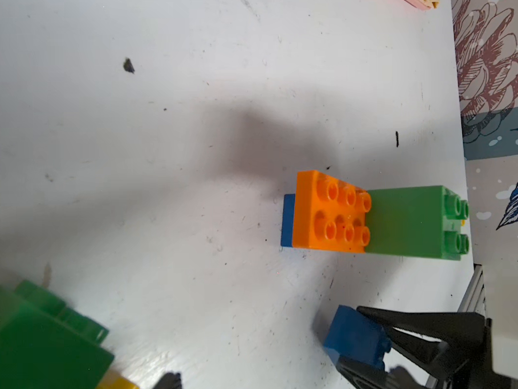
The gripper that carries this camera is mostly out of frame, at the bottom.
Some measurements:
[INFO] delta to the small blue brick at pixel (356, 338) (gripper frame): 52 mm right / 98 mm down / 101 mm forward
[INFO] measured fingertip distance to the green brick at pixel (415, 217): 96 mm
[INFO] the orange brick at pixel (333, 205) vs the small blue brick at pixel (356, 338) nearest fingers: the orange brick
